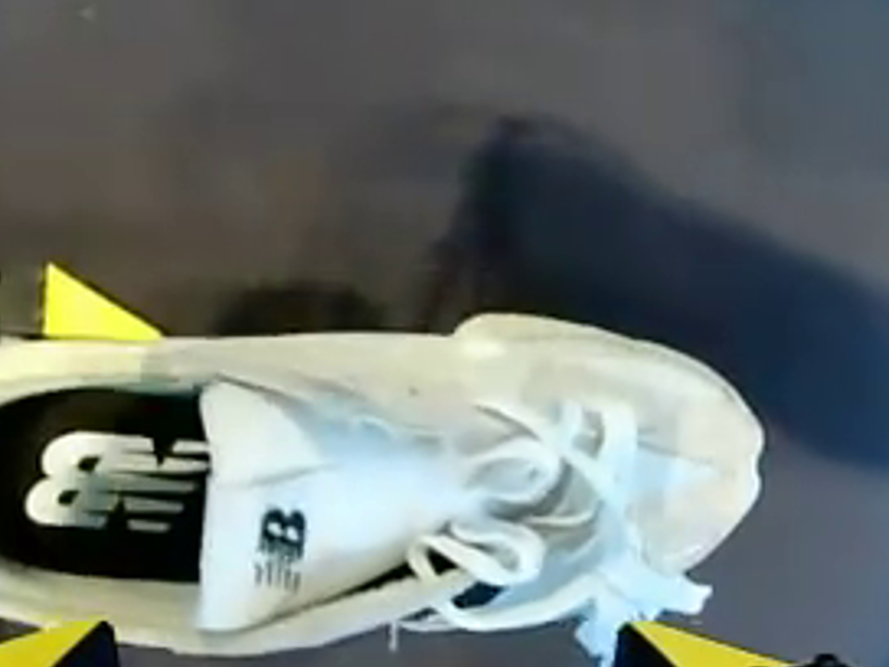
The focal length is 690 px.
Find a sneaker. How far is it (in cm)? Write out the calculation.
Position in the image: (514, 472)
Edges: (289, 650), (297, 333)
Apparent size = sqrt((297 - 289)**2 + (650 - 333)**2) = 317 px
Actual size ~ 7.3 cm
Depth = focal length * actual size / apparent size = 690 * 7.3 / 317 = 15.9 cm
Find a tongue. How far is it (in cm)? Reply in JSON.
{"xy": [318, 505], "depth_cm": 14.6}
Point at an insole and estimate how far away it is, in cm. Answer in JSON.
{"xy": [80, 482], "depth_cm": 19.2}
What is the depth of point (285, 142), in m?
0.242
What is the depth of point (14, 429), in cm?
18.7
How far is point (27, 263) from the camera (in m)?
0.224
